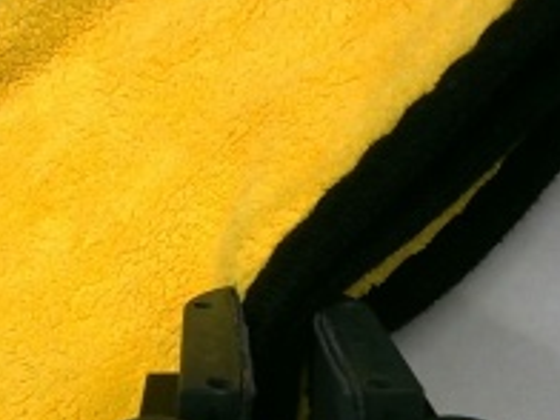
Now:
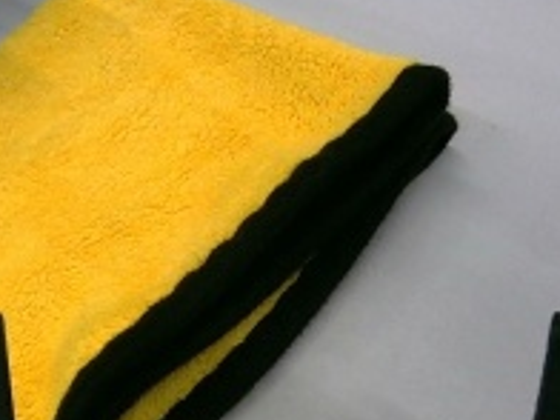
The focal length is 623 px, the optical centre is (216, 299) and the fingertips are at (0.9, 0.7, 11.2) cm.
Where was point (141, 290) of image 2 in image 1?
[308, 172]
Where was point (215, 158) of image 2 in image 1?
[386, 17]
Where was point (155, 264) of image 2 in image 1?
[322, 141]
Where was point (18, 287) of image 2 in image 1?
[162, 205]
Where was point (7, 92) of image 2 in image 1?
out of view
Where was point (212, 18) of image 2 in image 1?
out of view
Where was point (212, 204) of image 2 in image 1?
[391, 64]
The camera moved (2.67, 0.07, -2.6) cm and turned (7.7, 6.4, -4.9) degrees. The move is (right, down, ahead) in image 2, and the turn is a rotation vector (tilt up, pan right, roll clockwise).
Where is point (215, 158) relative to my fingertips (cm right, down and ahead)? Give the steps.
Same point in image 1: (386, 17)
Lens distortion: small
Without the rotation = (386, 17) rotated by (-7.7, -6.4, 4.9) degrees = (325, 129)
Disparity in x = 325 - 215 = 110 px
Pixels from centre = 325 - 216 = 109 px
Depth = (focal length × move right - pixels from centre × move ahead) / disparity = (623 × 2.67 - 109 × (-2.6)) / 110 = (1663.41 - (-283.4)) / 110 = 1946.81 / 110 = 17.7 cm
Right of the camera = (x - centre x) × depth / focal length = (215 - 216) × 17.7 / 623 = 0.0 cm
Down from the camera = (y - centre y) × depth / focal length = (158 - 299) × 17.7 / 623 = -4.0 cm
From the fingertips = (right, down, depth) - fingertips = (0.0, -4.0, 17.7) - (0.9, 0.7, 11.2) = (-0.9, -4.7, 6.5) cm
Between the fingers? no
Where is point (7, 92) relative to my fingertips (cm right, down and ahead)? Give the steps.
Same point in image 1: out of view, so can't triangulate
Depth ≈ 20.4 cm
Right of the camera = (x - centre x) × depth / focal length = (7 - 216) × 20.4 / 623 = -6.8 cm
Down from the camera = (y - centre y) × depth / focal length = (92 - 299) × 20.4 / 623 = -6.8 cm
From the fingertips = (right, down, depth) - fingertips = (-6.8, -6.8, 20.4) - (0.9, 0.7, 11.2) = (-7.7, -7.5, 9.2) cm
Between the fingers? no
